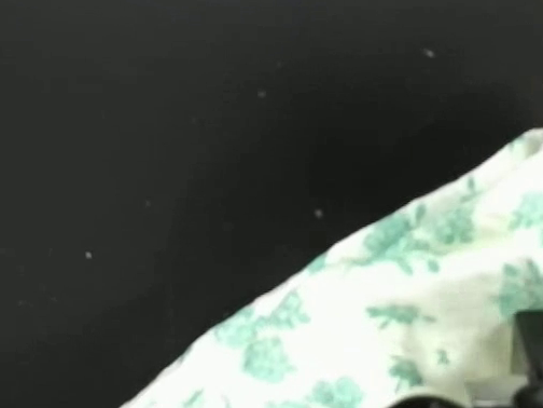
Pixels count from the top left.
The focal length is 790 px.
> I need to know: is the point at x=534, y=84 nearer the camera than the point at x=71, y=300 is? Write 1 for yes and 0 for no.
1
> I need to know: is the point at x=332, y=112 nearer the camera than the point at x=51, y=392 is? Write 1 for yes and 0 for no.
1
> distance from camera to the point at x=373, y=150? Measure in centimetres. Number only.
18.7
> Please determine how far apart the point at x=534, y=84 and the point at x=373, y=150 are. Measure in centimetres. Number only.
4.1
